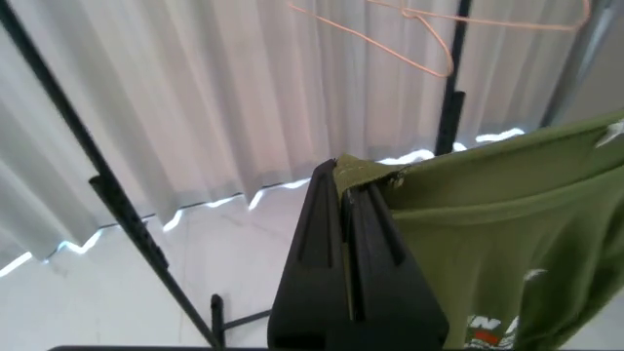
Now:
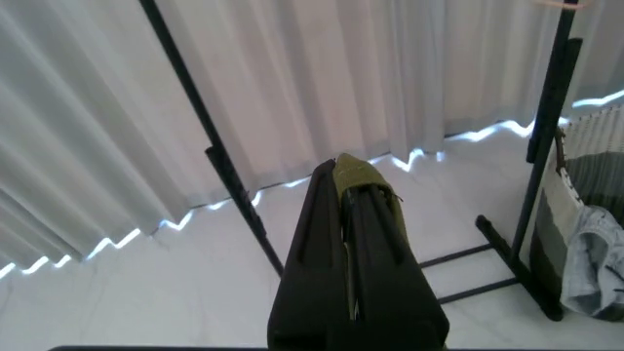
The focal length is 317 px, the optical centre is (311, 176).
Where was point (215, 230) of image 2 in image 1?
[126, 253]
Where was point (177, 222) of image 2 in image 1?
[81, 244]
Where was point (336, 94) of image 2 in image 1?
[262, 115]
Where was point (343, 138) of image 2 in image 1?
[270, 159]
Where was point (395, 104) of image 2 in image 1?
[320, 129]
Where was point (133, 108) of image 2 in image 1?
[25, 115]
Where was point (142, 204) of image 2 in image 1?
[36, 224]
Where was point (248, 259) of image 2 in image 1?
[159, 287]
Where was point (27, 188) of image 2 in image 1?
out of view
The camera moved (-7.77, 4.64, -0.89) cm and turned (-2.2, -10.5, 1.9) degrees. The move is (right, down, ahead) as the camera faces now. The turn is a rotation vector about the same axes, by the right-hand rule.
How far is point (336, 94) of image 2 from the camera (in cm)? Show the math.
Match in image 1: (262, 115)
Lens distortion: small
Without the rotation = (262, 115) rotated by (2.2, 10.5, -1.9) degrees = (318, 104)
Disparity in x = 318 - 336 = -18 px
Pixels from centre = 318 - 311 = 7 px
Depth = (focal length · move right - pixels from centre · move ahead) / disparity = (317 · (-7.77) - 7 · (-0.89)) / (-18) = (-2463.09 - (-6.23)) / (-18) = -2456.86 / (-18) = 136.5 cm
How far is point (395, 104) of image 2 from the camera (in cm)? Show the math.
Match in image 1: (320, 129)
Lens distortion: small
Without the rotation = (320, 129) rotated by (2.2, 10.5, -1.9) degrees = (378, 114)
Disparity in x = 378 - 395 = -17 px
Pixels from centre = 378 - 311 = 67 px
Depth = (focal length · move right - pixels from centre · move ahead) / disparity = (317 · (-7.77) - 67 · (-0.89)) / (-17) = (-2463.09 - (-59.63)) / (-17) = -2403.46 / (-17) = 141.4 cm
